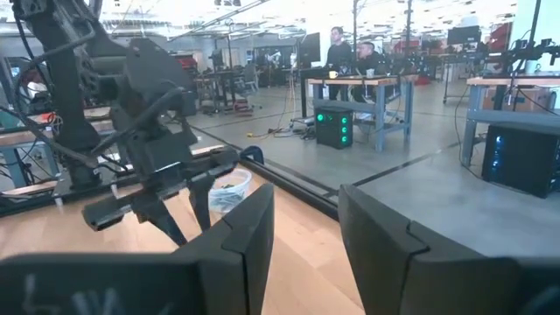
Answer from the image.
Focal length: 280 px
### Say the depth of the spot at pixel (536, 136).
2.04 m

### The spot at pixel (429, 96) and the spot at pixel (243, 28): which of them is farther from the lens?
the spot at pixel (243, 28)

### hey which is further back, the spot at pixel (292, 120) or the spot at pixel (56, 36)
the spot at pixel (292, 120)

### please estimate depth for the spot at pixel (383, 198)
2.22 m

### Work out how far the spot at pixel (284, 129) is from the spot at pixel (56, 36).
3.79 m

### Depth reading at the spot at pixel (284, 129)?
4.24 m

